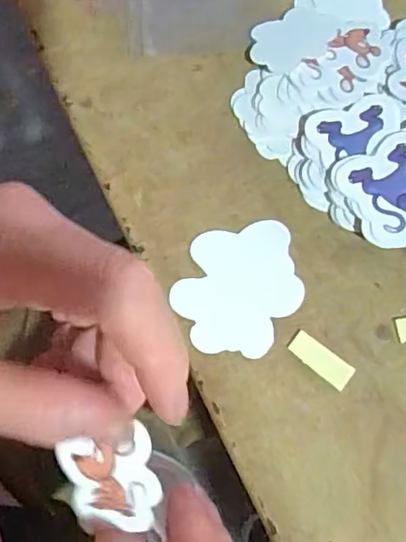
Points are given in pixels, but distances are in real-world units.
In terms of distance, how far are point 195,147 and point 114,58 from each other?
6.2 cm

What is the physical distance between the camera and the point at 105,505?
196 mm

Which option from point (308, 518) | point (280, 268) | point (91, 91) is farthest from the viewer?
point (91, 91)

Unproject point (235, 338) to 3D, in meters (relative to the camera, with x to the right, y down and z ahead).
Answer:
(0.014, 0.029, 0.247)

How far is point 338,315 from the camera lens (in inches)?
9.85

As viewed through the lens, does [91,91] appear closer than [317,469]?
No

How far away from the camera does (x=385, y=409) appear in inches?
9.36

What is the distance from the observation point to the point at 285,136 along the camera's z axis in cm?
27.0

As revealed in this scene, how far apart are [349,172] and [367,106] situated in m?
0.035

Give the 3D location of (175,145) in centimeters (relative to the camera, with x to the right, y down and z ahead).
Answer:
(-1.3, -5.8, 27.5)

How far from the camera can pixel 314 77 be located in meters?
0.274

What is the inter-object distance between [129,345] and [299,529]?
12.2 cm

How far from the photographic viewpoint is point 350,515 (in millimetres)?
226

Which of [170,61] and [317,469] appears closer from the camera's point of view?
[317,469]

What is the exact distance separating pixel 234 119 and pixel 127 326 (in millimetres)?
155

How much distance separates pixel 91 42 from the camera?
292 mm

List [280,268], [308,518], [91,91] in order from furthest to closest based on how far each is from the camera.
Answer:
[91,91] → [280,268] → [308,518]

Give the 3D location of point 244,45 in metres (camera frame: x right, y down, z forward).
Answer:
(0.020, -0.109, 0.289)

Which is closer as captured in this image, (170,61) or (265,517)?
(265,517)

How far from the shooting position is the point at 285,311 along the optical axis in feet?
0.823

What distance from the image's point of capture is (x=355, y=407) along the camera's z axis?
9.39 inches

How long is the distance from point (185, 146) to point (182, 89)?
0.031 meters
